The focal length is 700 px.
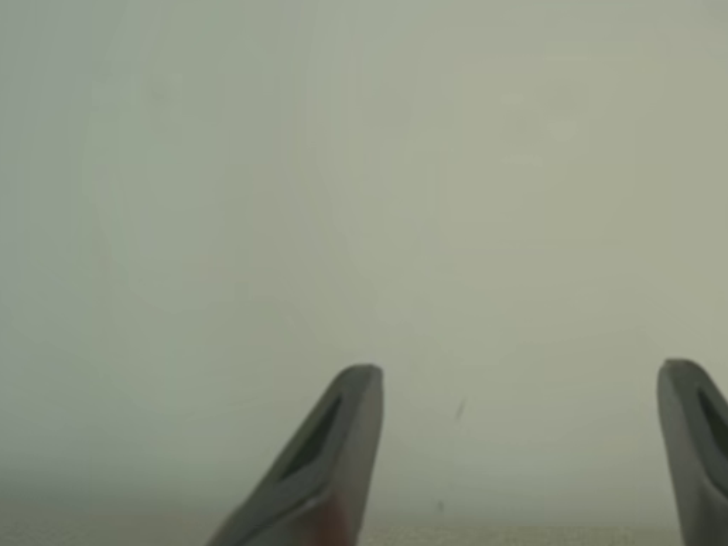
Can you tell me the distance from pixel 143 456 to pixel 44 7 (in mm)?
319

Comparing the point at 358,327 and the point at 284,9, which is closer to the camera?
the point at 284,9

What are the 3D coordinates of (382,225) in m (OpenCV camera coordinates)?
(0.013, -0.030, 0.454)

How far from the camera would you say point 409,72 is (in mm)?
413

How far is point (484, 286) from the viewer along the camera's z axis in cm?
44.8

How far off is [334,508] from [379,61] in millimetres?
364

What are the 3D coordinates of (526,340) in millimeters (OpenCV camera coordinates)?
(107, 44, 453)

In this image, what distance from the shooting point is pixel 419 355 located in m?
0.481

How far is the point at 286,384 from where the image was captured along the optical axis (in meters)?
0.520

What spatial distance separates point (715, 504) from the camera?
72 mm

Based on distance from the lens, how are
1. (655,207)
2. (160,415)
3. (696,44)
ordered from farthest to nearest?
(160,415) > (655,207) > (696,44)

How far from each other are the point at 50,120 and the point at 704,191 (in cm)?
41.1

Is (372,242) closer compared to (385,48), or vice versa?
(385,48)

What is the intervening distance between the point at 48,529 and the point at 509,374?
0.895ft

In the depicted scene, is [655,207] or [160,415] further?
[160,415]

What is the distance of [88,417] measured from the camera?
1.910 feet

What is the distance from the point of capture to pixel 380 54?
1.360ft

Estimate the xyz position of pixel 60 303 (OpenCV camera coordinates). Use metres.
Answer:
(-0.208, 0.022, 0.549)

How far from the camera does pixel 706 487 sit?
0.242 ft

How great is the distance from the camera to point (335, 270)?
47.6 cm

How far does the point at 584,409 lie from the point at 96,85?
373mm

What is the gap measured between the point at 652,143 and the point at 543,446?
22.6 cm

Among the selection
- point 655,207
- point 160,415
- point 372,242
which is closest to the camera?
point 655,207
